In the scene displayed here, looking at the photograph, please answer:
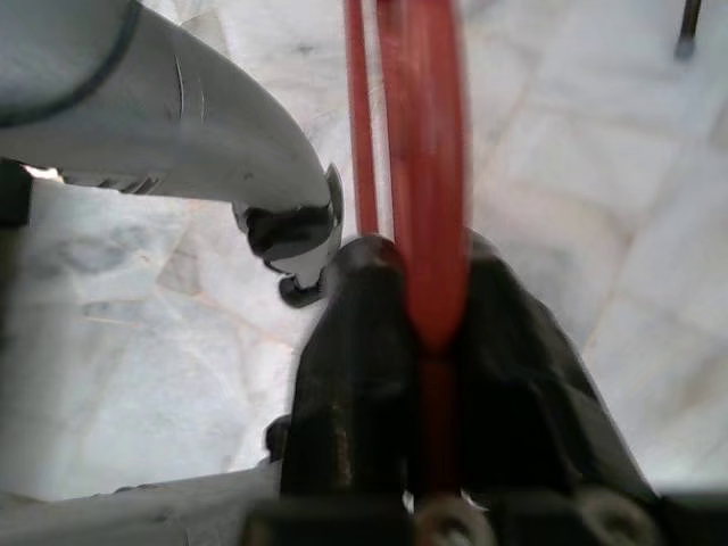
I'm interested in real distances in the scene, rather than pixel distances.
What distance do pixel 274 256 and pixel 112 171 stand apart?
16.5 centimetres

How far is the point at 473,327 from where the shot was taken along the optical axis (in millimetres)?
60

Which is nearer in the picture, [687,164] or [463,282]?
[463,282]

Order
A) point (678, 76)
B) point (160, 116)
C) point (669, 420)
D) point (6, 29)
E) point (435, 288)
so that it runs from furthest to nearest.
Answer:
point (678, 76)
point (669, 420)
point (160, 116)
point (6, 29)
point (435, 288)

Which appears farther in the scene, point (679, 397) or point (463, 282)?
point (679, 397)

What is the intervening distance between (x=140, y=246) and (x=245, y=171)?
0.770 meters

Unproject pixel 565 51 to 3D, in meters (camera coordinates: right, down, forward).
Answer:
(0.363, -0.392, 0.849)

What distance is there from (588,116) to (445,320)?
87.5 cm

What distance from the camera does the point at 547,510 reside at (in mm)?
60

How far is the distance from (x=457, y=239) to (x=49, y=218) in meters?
1.234

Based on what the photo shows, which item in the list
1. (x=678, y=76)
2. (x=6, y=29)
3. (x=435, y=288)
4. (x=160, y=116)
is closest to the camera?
(x=435, y=288)

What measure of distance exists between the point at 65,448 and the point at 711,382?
3.597 feet

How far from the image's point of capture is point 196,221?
0.921 meters

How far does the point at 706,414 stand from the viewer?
24.61 inches

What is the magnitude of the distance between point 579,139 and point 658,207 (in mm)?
173

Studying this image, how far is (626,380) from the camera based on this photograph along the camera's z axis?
2.181ft

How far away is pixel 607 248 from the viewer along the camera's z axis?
71.9 cm

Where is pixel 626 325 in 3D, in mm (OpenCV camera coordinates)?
(381, 90, 681)

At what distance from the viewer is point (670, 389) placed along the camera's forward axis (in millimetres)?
649

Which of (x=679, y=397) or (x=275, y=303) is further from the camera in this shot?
(x=275, y=303)

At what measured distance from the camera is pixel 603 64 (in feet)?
2.725

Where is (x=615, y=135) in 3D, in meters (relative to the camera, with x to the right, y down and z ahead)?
(0.421, -0.219, 0.785)

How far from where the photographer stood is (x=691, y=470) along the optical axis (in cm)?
62.3
